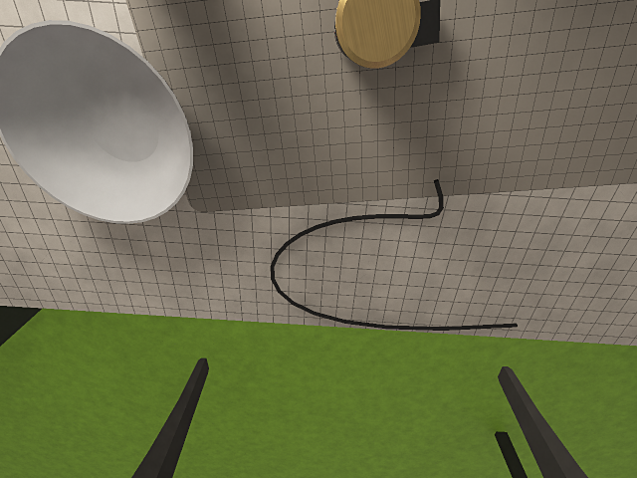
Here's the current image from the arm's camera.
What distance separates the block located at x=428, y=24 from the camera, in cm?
It's 28.8 centimetres away.
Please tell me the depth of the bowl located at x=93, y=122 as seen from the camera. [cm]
Close to 36.9 centimetres.
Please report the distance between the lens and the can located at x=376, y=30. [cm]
About 20.6 centimetres.
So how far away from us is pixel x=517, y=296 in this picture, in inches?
Somewhere near 18.7 inches.
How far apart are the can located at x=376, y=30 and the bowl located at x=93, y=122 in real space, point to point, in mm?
approx 332 millimetres
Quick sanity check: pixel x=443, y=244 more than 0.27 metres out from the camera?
yes
